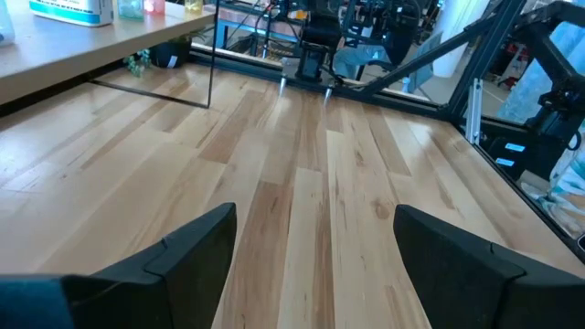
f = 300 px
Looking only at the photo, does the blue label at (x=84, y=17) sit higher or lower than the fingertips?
The blue label at (x=84, y=17) is higher in the photo.
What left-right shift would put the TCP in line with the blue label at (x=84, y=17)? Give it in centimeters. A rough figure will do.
From here, 17 centimeters left.
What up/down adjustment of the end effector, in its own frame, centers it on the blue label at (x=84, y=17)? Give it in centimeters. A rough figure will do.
Go 9 centimeters up.
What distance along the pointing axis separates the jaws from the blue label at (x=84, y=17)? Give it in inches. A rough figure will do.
Looks like 6 inches.
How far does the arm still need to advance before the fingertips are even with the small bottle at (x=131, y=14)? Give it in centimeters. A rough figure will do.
Something like 22 centimeters.
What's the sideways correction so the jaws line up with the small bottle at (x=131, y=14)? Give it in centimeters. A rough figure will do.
My estimate is 17 centimeters left.
